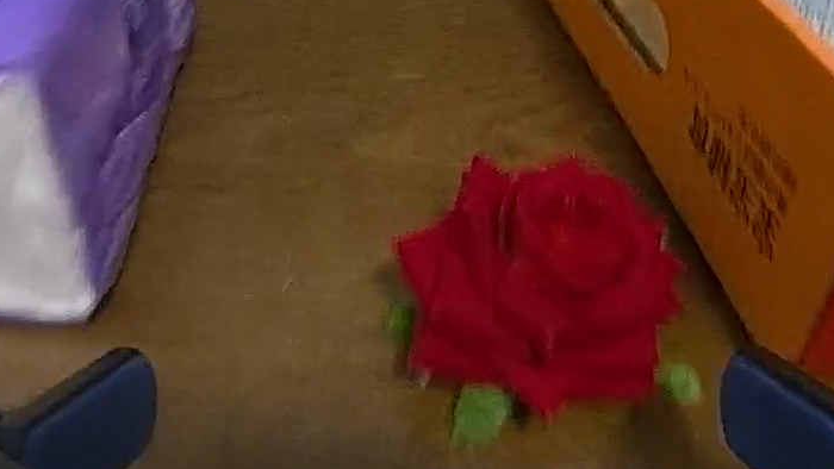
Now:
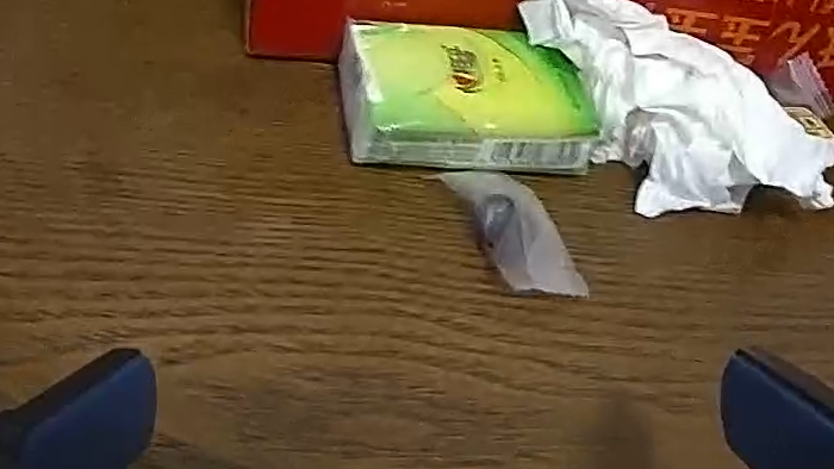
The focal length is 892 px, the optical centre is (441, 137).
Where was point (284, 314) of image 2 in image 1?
out of view
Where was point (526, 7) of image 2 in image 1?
out of view
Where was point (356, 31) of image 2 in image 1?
out of view
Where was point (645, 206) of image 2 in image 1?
out of view
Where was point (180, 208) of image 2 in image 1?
out of view
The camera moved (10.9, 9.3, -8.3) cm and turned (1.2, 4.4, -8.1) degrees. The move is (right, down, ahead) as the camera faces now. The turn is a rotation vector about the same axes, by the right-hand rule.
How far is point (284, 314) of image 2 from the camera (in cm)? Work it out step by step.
Match in image 1: out of view, so can't triangulate
Depth ≈ 19.0 cm
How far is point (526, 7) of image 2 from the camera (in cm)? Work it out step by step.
Match in image 1: out of view, so can't triangulate
Depth ≈ 26.4 cm
